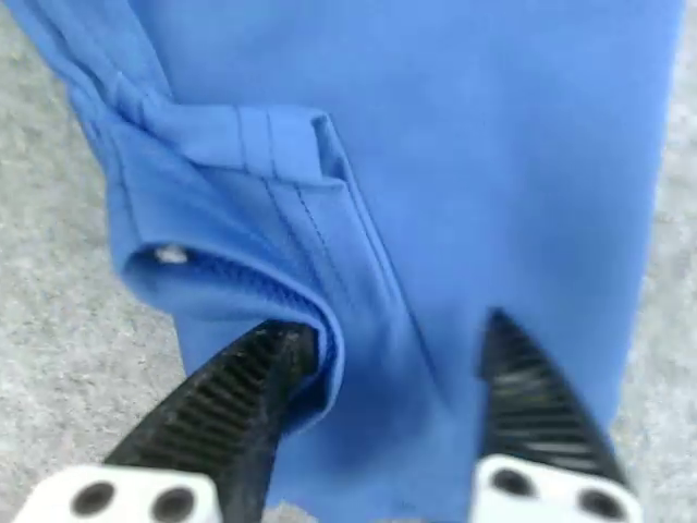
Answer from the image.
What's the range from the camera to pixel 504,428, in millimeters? ~86 mm.
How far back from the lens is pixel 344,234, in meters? ~0.132 m.
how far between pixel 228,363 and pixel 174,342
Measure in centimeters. ~6.4 cm.
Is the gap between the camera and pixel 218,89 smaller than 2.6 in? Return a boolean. False
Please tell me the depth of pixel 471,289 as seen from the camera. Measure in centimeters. ~13.6 cm.
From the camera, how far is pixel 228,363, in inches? ~4.1 in.
